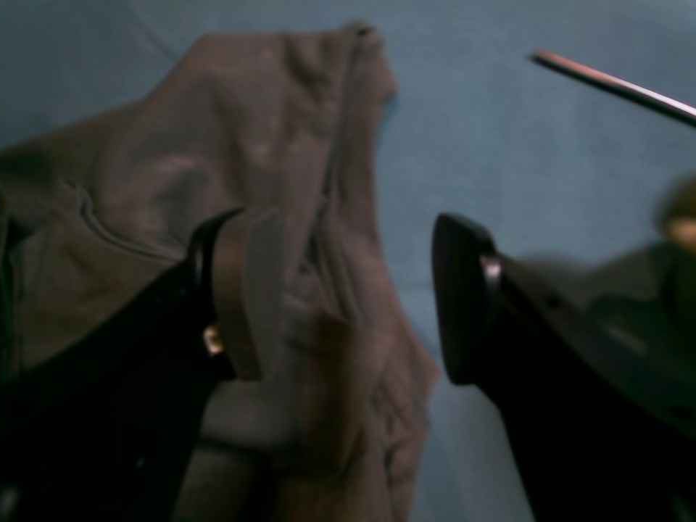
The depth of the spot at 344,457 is 17.1 centimeters.
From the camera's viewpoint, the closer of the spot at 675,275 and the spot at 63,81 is the spot at 675,275.
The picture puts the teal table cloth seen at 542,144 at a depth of 18.5 centimeters.
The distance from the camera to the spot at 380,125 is 19.3 centimeters.
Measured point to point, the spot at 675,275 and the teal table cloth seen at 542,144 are 8.2 centimeters apart.
